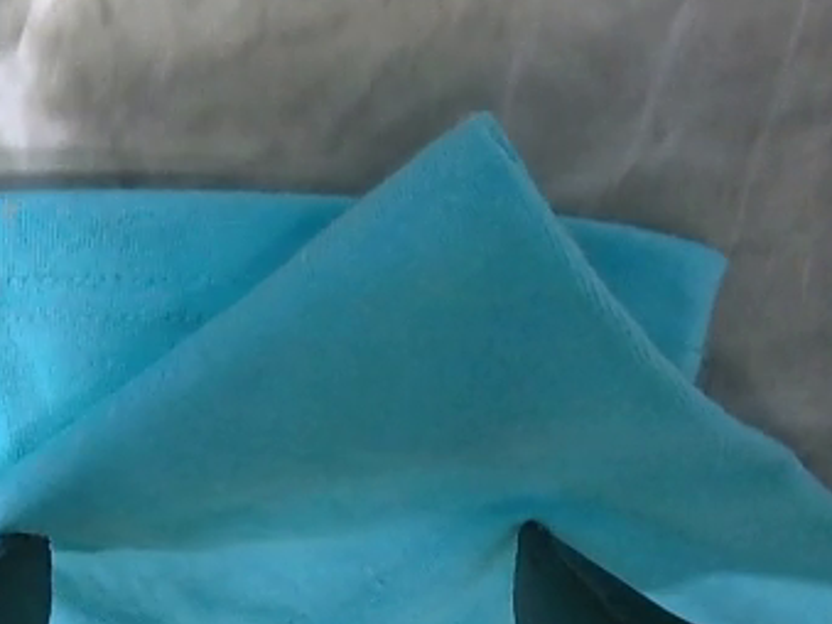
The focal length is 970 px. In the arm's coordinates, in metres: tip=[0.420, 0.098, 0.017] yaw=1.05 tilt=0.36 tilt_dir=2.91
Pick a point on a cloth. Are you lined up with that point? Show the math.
Cloth: at (278, 421)
Spot straight below the gripper: (277, 549)
Offset right in the image ≈ 0.000 m
Offset up in the image ≈ 0.026 m
Image right, in the arm's axes = (cos(yaw), sin(yaw)) = (cos(1.05), sin(1.05)) = (0.498, 0.867)
Image up, in the arm's axes = (-sin(yaw), cos(yaw)) = (-0.867, 0.498)
Move = offset right × image right + offset up × image up = 0.000 × (0.498, 0.867) + 0.026 × (-0.867, 0.498) = (-0.023, 0.013) m
Target = tip + move = (0.420, 0.098) + (-0.023, 0.013) = (0.397, 0.111) m
Length of the move = √((-0.023)² + 0.013²) = 0.026 m
Lined up (within 0.02 m)? 0.026 ≥ 0.02, so no
